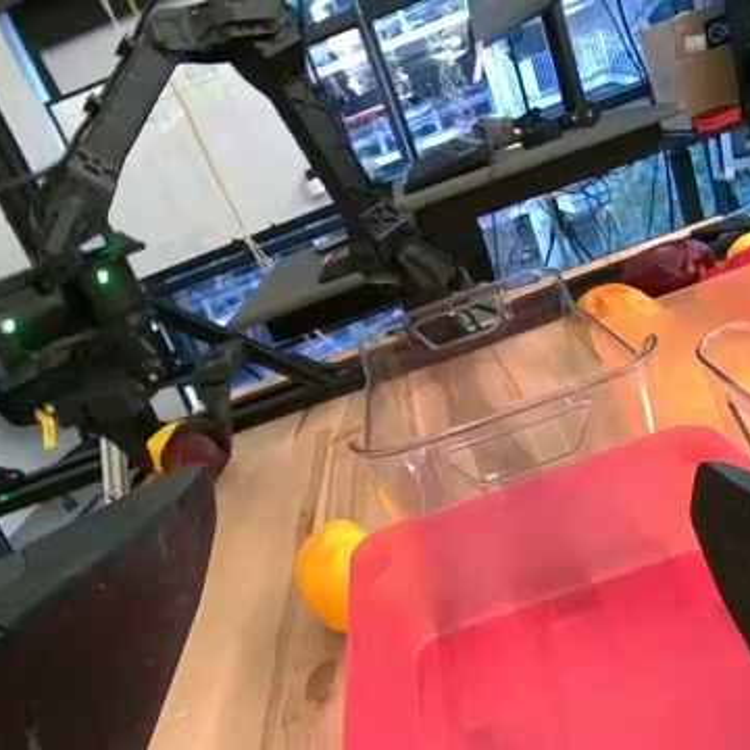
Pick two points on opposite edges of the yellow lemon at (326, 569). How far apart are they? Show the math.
Physical span ≈ 5.2 cm
Opposite edges: (317, 615), (336, 521)
Span in the image = √((336 - 317)² + (615 - 521)²) = 96 px
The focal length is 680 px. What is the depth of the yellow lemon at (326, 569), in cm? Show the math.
Depth = focal length × physical span / span in the image = 680 × 5.2 / 96 = 36.8 cm
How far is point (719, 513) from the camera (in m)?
0.10
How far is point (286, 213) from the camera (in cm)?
322.4
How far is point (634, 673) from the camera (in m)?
0.29
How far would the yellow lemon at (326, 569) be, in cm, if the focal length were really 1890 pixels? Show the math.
Depth = focal length × physical span / span in the image = 1890 × 5.2 / 96 = 102.4 cm
